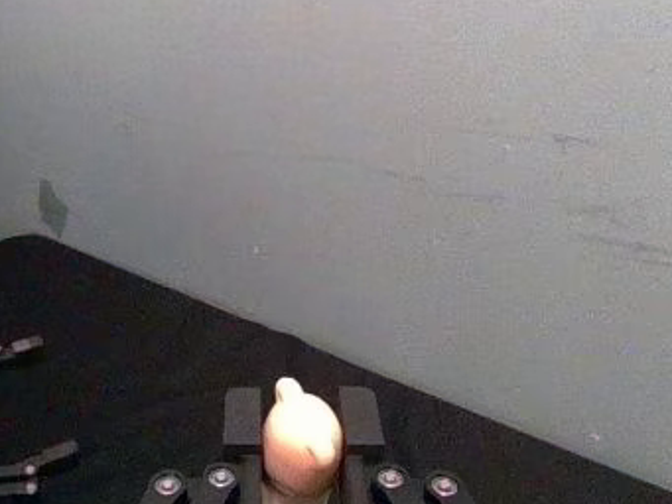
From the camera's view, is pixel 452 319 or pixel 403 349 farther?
pixel 403 349

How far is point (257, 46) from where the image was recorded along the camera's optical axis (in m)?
0.539

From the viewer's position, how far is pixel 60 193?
0.833m

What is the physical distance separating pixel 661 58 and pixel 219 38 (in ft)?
1.012

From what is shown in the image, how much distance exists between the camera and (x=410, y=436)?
1.818 ft

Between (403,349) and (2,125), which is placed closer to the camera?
(403,349)

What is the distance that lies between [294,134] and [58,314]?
341 millimetres

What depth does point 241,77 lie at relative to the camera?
565mm

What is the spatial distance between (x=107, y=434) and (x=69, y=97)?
32.9 cm

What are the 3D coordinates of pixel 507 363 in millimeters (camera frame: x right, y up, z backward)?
(113, -73, -539)

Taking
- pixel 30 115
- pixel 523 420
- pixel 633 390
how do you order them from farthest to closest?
pixel 30 115, pixel 523 420, pixel 633 390

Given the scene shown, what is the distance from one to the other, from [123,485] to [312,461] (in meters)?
0.440

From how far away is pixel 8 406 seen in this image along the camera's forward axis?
63.6 centimetres

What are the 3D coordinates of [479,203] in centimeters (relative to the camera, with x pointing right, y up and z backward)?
(8.8, 3.1, -48.7)

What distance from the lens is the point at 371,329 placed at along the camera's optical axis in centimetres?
61.0

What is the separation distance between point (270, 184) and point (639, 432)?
11.85 inches

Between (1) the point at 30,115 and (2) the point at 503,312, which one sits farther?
(1) the point at 30,115

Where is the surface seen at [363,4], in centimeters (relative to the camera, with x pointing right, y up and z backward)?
(1.7, 15.1, -46.6)

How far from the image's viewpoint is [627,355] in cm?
47.7

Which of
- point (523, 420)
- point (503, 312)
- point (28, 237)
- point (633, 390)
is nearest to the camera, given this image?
point (633, 390)

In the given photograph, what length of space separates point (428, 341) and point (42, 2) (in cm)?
46.0

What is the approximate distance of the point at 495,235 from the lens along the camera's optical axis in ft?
1.614

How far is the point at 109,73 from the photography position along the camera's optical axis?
666mm
